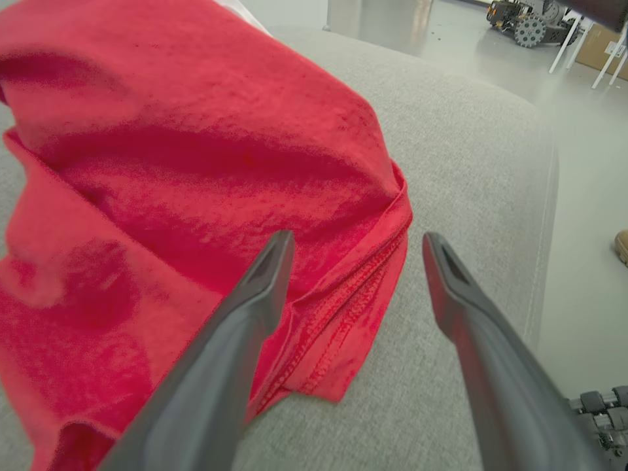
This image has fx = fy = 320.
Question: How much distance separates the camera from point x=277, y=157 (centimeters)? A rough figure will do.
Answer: 12

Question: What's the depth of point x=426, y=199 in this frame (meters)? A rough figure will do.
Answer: 0.22

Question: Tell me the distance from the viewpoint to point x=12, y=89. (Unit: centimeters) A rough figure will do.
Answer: 10

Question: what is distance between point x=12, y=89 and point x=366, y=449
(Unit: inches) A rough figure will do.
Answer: 7

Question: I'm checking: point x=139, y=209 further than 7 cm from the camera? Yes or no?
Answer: Yes

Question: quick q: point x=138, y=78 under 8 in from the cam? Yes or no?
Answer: Yes

